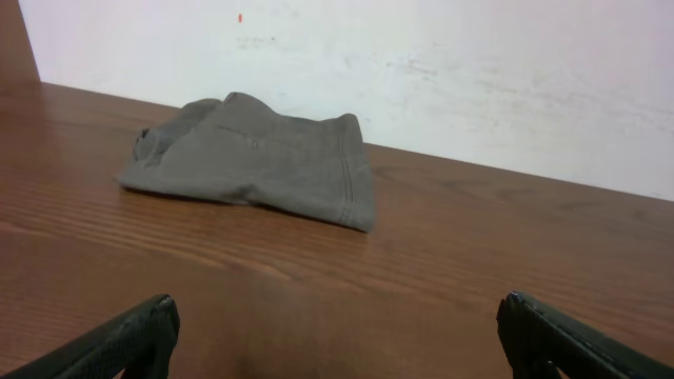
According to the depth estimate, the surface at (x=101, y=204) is 358 millimetres from the camera.
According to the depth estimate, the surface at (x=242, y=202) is 397 millimetres from the camera.
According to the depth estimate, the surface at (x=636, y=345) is 325 millimetres from the camera.
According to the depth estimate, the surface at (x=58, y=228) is 317 millimetres from the camera.
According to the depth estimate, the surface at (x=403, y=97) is 560 millimetres from the camera.
